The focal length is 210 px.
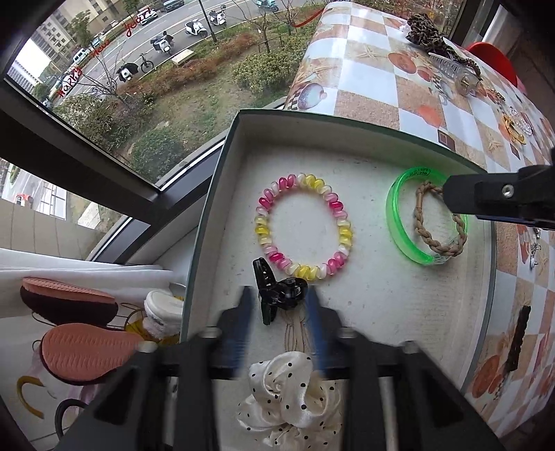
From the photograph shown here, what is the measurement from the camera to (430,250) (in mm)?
132

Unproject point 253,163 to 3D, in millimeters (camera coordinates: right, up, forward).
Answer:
(-21, 57, 159)

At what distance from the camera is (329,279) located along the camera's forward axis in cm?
14.0

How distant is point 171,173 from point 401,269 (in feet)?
2.249

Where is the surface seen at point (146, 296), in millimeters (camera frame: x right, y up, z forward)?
(-402, -177, 537)

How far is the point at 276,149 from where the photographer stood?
15.9cm

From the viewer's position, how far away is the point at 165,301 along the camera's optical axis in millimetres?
524

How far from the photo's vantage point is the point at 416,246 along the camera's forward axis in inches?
4.92

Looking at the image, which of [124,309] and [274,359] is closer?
[274,359]

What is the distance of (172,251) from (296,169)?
0.742 meters

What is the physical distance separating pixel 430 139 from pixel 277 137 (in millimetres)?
152

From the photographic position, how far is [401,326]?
0.129 meters

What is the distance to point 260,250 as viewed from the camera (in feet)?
0.483

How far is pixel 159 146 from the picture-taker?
1265 millimetres

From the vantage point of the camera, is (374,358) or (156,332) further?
(156,332)

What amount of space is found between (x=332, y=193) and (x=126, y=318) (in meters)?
0.771

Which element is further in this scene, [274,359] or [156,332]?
[156,332]
